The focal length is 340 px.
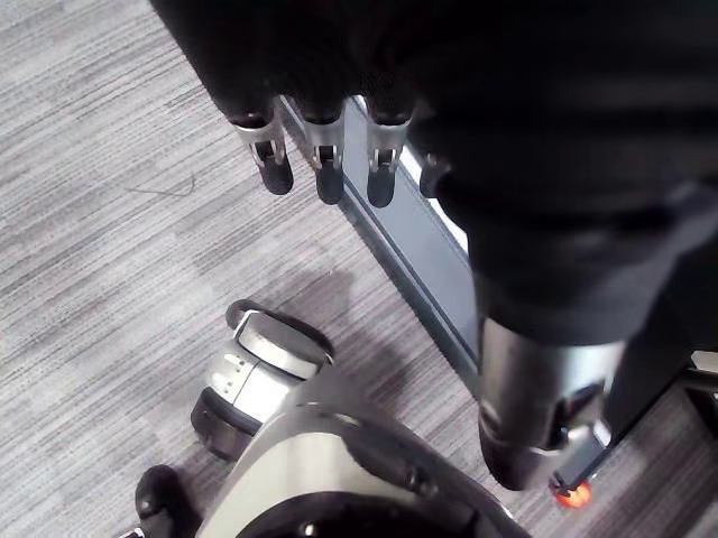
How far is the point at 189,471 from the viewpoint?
1.745 feet

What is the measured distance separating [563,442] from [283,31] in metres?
0.134

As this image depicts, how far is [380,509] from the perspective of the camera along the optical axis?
0.437 ft

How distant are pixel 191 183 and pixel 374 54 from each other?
0.592m

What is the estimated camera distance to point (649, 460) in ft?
2.043

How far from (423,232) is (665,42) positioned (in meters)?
0.435

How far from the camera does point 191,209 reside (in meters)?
0.563

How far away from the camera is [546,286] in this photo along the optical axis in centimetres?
7.6

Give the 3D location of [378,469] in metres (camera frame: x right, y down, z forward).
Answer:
(0.004, 0.081, 0.146)

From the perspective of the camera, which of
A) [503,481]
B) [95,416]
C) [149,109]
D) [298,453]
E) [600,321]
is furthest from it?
[149,109]

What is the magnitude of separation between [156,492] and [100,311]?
28.3cm

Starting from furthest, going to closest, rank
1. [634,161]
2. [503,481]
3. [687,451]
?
[687,451]
[503,481]
[634,161]

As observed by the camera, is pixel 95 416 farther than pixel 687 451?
No

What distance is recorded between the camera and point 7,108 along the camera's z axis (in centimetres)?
53.4

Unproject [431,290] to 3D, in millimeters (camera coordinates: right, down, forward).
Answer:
(86, 15, 464)

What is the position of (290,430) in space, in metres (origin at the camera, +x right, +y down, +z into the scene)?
(-0.042, 0.081, 0.182)

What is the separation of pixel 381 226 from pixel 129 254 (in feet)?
1.331

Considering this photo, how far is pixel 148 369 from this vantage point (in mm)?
532

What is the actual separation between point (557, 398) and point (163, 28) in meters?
0.783

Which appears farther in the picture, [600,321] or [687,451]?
[687,451]

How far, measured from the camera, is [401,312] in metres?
0.591

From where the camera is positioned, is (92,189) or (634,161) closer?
(634,161)

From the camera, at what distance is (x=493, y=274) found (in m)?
0.082
